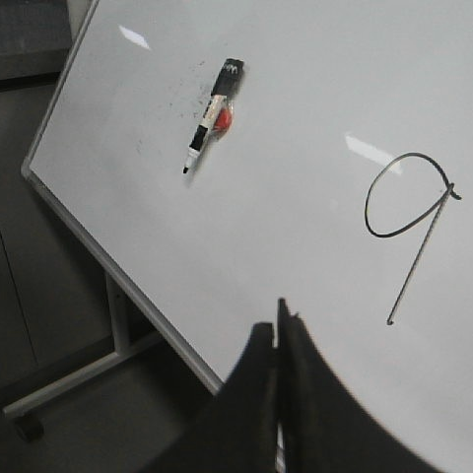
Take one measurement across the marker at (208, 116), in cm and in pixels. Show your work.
True span ≈ 13.6 cm
Endpoints: (183, 168), (237, 60)
Span in the image = √((237 − 183)² + (168 − 60)²) = 121 px
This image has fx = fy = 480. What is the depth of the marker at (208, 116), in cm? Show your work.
Distance = focal length × true span ÷ span in the image = 480 × 13.6 ÷ 121 = 54.0 cm
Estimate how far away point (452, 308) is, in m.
0.381
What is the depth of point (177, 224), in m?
0.585
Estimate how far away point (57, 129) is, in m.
0.786
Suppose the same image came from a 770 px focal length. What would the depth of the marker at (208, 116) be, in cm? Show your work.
Distance = focal length × true span ÷ span in the image = 770 × 13.6 ÷ 121 = 86.5 cm
